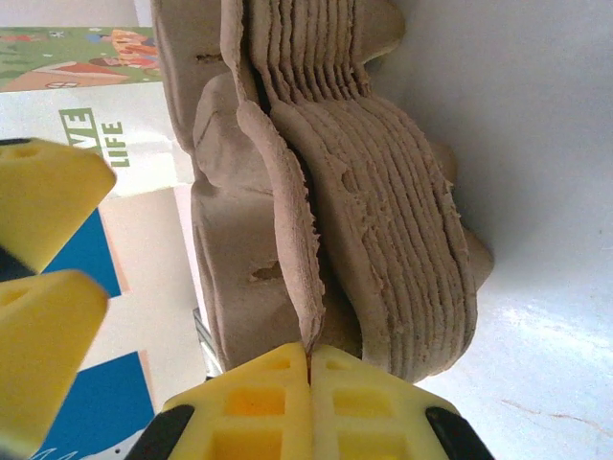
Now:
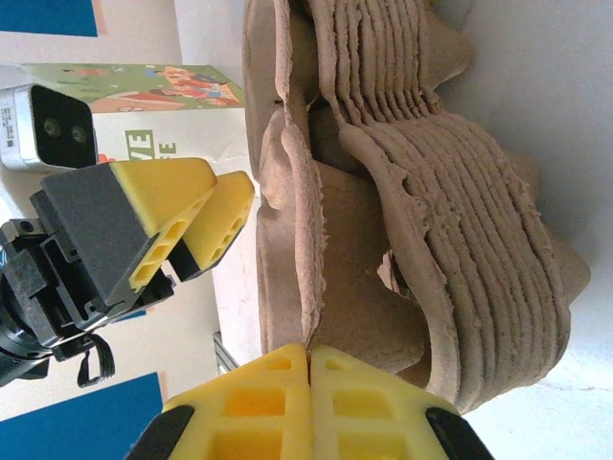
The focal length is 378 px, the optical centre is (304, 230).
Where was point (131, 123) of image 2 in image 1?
[65, 101]
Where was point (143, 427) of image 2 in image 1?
[127, 405]
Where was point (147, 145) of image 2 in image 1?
[88, 125]
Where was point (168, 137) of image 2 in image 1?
[111, 116]
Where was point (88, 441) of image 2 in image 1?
[71, 421]
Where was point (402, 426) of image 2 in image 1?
on the gripper
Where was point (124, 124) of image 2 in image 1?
[57, 102]
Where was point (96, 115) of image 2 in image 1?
[20, 93]
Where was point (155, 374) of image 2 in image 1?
[135, 353]
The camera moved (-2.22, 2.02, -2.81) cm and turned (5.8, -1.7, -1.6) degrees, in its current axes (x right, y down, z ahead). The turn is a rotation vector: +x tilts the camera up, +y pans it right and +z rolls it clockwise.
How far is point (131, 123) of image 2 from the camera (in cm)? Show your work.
Match in image 1: (65, 101)
Lens distortion: small
Corrected for the turn = (65, 101) rotated by (-5.8, 1.7, 1.6) degrees = (90, 138)
Parallax in x = 90 - 131 = -41 px
Pixels from centre = 90 - 304 = -214 px
Depth = (focal length · move right - pixels from centre · move ahead) / parallax = (378 · (-2.22) - (-214) · (-2.81)) / (-41) = (-839.16 - 601.34) / (-41) = -1440.5 / (-41) = 35.1 cm
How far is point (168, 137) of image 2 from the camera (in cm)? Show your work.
Match in image 1: (111, 116)
Lens distortion: small
Corrected for the turn = (111, 116) rotated by (-5.8, 1.7, 1.6) degrees = (132, 153)
Parallax in x = 132 - 168 = -36 px
Pixels from centre = 132 - 304 = -172 px
Depth = (focal length · move right - pixels from centre · move ahead) / parallax = (378 · (-2.22) - (-172) · (-2.81)) / (-36) = (-839.16 - 483.32) / (-36) = -1322.48 / (-36) = 36.7 cm
